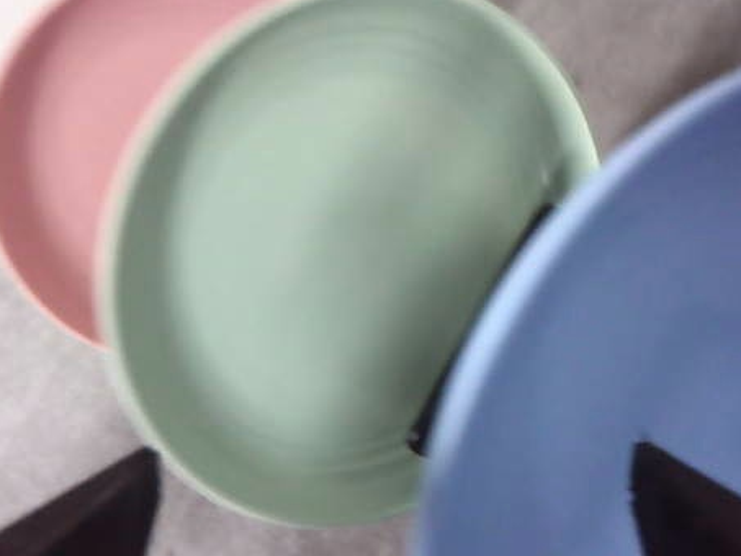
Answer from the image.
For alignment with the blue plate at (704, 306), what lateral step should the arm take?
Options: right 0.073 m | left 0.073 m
right 0.073 m
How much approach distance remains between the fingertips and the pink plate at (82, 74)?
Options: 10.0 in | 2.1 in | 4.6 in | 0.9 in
10.0 in
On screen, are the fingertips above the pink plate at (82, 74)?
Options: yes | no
no
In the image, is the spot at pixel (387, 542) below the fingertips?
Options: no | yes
yes
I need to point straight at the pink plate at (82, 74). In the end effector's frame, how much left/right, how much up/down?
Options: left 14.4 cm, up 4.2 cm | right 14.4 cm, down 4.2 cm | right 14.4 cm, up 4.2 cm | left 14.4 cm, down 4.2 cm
left 14.4 cm, up 4.2 cm
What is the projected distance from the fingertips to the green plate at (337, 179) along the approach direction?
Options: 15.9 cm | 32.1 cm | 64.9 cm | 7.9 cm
15.9 cm
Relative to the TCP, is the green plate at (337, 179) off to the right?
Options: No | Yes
No
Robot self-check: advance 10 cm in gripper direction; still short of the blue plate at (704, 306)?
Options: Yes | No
No
